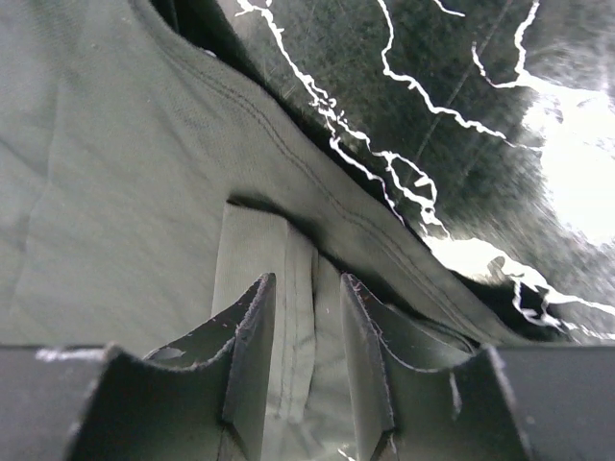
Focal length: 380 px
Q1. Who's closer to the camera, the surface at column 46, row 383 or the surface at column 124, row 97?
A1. surface at column 46, row 383

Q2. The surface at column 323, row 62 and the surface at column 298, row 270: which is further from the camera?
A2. surface at column 298, row 270

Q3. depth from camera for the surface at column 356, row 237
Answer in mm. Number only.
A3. 160

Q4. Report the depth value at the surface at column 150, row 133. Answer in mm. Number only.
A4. 177

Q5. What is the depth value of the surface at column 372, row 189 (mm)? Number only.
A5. 150

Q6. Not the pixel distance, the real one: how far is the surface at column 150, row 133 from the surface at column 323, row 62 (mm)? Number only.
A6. 93

